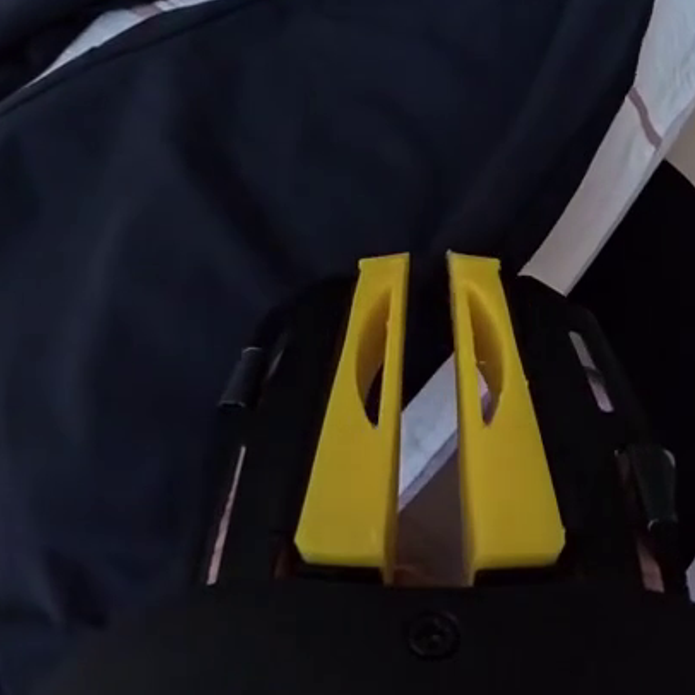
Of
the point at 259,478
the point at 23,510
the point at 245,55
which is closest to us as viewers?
the point at 259,478

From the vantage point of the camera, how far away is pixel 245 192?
0.21 m

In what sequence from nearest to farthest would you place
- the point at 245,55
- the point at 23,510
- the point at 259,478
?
the point at 259,478 < the point at 23,510 < the point at 245,55

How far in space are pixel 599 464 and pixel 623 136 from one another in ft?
1.00

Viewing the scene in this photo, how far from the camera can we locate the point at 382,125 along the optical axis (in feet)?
0.75

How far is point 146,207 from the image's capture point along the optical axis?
209 millimetres

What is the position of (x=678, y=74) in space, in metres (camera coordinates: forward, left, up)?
(0.291, -0.272, 0.219)

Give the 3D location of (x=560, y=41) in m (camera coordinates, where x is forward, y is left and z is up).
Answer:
(0.235, -0.129, 0.186)

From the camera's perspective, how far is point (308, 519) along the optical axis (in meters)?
0.07

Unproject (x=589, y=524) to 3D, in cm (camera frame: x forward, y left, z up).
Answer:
(6.5, -3.5, -2.8)

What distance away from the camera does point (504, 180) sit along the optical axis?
223 millimetres

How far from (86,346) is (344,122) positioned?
0.16 meters

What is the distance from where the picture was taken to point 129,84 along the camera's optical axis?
228 millimetres

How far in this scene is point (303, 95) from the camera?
0.23 meters

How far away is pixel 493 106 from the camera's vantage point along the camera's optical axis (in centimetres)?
23.6

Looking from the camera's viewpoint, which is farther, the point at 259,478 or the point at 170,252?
the point at 170,252

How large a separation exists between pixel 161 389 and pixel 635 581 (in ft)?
0.62

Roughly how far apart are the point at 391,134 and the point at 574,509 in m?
0.21

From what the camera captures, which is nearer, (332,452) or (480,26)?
(332,452)

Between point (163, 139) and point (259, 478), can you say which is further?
point (163, 139)

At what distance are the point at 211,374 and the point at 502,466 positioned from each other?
15.5 centimetres

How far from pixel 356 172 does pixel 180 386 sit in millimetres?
128

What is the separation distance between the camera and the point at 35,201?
218 mm
